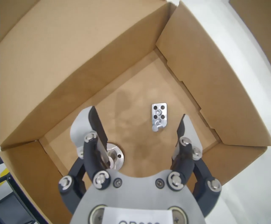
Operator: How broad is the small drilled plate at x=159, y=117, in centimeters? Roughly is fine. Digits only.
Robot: 3
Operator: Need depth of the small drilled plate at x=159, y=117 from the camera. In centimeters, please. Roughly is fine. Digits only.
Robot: 19
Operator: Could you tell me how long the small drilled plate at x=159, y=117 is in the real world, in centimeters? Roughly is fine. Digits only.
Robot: 5
